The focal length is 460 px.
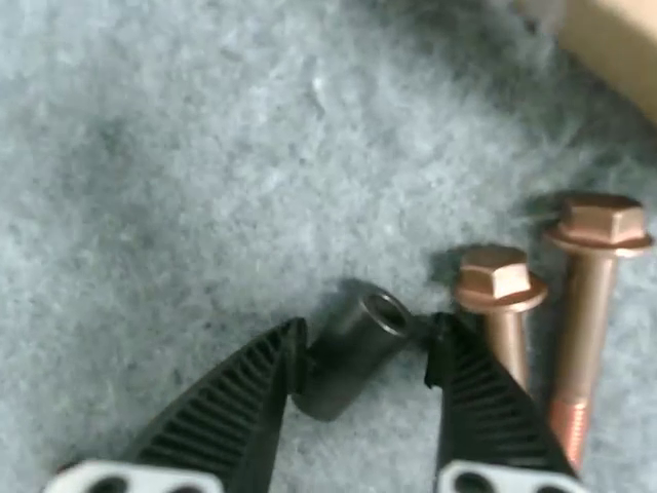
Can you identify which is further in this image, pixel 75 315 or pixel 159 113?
pixel 75 315

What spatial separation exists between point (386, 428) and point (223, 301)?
58 millimetres

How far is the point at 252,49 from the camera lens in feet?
0.360

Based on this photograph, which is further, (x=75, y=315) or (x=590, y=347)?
(x=75, y=315)

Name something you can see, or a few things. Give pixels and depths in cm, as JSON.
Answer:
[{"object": "black sleeve", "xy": [354, 354], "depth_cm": 11.1}]

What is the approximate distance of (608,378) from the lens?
113 mm

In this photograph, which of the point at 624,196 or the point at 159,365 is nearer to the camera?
the point at 624,196

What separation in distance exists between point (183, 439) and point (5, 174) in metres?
0.103

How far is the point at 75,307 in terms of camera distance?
143mm

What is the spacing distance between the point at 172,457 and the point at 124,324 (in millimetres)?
73

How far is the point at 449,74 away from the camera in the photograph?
102 mm

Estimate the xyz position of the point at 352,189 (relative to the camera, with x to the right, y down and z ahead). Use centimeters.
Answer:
(0.3, -1.4, 11.4)

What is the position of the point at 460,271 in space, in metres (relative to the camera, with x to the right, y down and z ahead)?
(0.028, 0.006, 0.109)

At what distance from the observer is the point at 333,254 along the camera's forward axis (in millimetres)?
119

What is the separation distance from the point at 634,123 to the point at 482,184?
32 mm

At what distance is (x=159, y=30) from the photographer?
0.372 ft

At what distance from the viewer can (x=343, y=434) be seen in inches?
5.29

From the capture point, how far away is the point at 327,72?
0.352 ft
